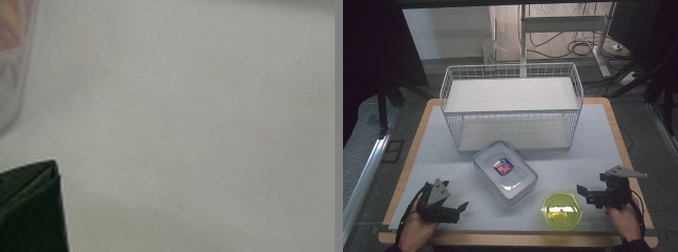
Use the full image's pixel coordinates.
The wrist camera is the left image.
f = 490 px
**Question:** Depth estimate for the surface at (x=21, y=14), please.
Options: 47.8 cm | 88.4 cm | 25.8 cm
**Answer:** 25.8 cm

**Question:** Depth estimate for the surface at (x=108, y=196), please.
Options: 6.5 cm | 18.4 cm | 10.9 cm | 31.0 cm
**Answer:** 18.4 cm

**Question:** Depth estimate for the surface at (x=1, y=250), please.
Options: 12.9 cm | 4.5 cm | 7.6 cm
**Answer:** 7.6 cm

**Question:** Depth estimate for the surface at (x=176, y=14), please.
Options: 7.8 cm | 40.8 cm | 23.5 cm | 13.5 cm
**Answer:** 23.5 cm

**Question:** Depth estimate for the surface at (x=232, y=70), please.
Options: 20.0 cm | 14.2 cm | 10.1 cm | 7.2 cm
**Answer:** 20.0 cm

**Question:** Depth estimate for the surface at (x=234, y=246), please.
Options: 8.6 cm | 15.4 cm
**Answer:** 15.4 cm

